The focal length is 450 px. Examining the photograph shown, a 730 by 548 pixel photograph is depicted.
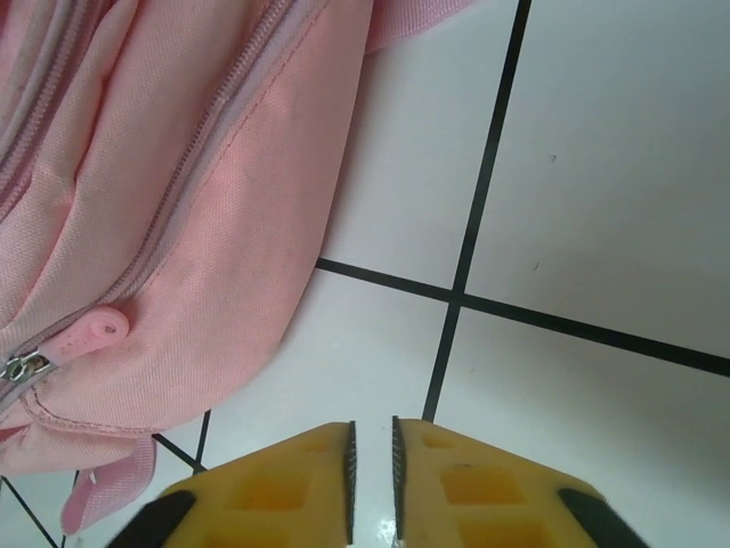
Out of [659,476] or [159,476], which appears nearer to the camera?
[659,476]

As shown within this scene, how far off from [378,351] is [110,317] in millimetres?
85

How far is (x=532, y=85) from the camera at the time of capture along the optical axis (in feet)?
0.42

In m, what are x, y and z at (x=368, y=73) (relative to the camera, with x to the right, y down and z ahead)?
(0.002, -0.073, 0.160)

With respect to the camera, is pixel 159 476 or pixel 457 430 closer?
pixel 457 430

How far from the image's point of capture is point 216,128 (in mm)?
127

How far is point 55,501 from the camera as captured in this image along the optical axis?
0.27 m

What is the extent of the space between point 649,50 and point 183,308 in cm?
15.0

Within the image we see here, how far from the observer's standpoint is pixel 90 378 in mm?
151

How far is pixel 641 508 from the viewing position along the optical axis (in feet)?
0.34

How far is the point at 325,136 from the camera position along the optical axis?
14.2 cm

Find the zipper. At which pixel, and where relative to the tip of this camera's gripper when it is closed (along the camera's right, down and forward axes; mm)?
(193, 150), offset (-52, -72, 37)

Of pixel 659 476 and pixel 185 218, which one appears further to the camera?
pixel 185 218

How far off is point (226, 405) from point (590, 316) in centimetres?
14.5

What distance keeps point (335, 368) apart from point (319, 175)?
0.217 ft

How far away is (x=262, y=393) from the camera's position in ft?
0.58

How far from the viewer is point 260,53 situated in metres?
0.12

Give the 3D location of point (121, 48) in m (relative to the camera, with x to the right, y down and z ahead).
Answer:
(-0.063, -0.060, 0.116)
